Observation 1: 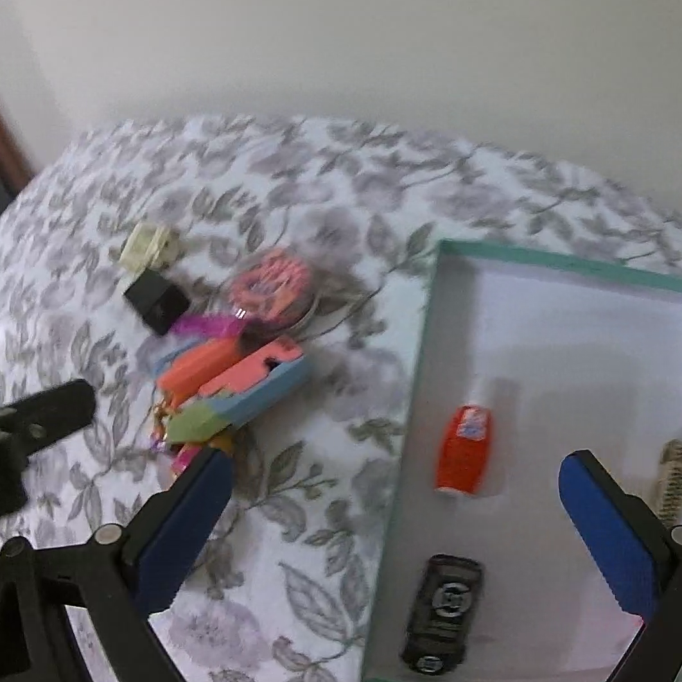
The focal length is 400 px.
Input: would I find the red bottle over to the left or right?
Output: Right.
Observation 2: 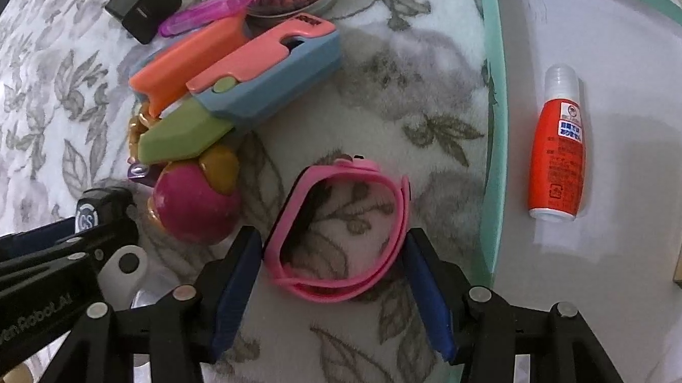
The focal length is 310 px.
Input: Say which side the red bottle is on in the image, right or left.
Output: Right.
